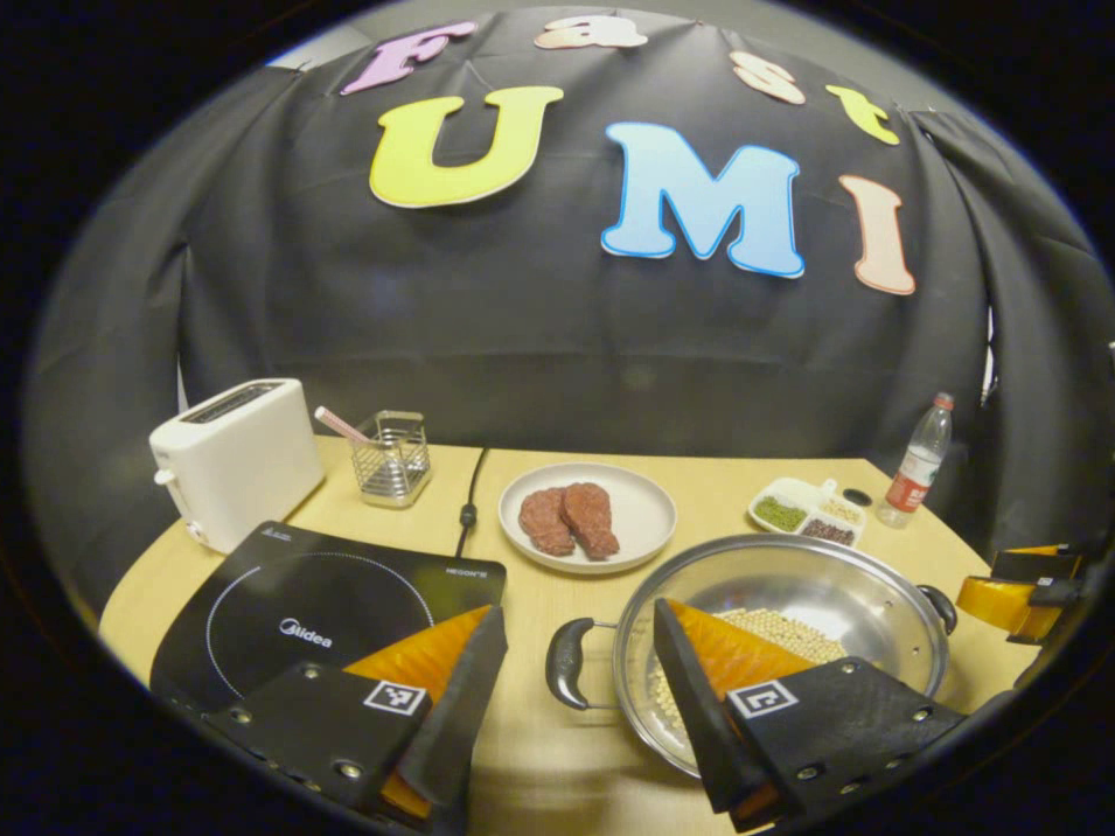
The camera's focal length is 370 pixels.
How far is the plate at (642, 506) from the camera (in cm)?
45.2
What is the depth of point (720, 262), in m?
0.535
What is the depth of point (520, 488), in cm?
48.1
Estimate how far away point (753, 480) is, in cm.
57.2
